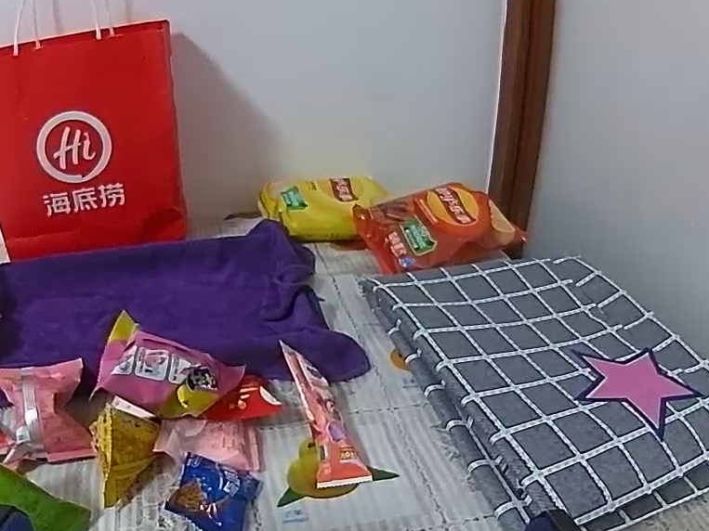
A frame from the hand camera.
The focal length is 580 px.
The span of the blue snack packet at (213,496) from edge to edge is two inches.
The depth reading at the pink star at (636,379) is seventeen inches.
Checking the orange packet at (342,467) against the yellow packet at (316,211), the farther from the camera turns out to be the yellow packet.
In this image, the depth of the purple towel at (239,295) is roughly twenty-three inches.
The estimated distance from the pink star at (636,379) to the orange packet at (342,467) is eleven inches.
